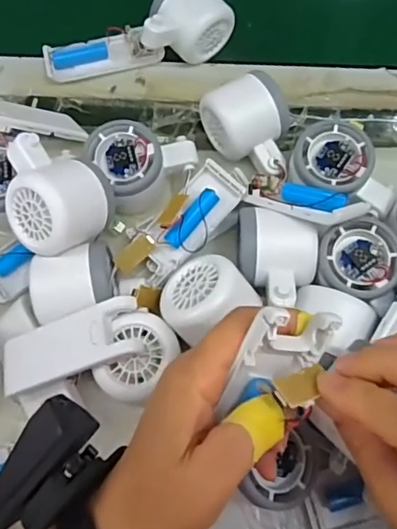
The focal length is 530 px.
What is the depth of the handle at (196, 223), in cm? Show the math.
Endpoints: (228, 172), (148, 285)
Actual size ≈ 10.3 cm
Apparent size = √((228 - 148)² + (285 - 172)²) = 138 px
Distance from the camera = focal length · actual size / apparent size = 530 · 10.3 / 138 = 39.6 cm
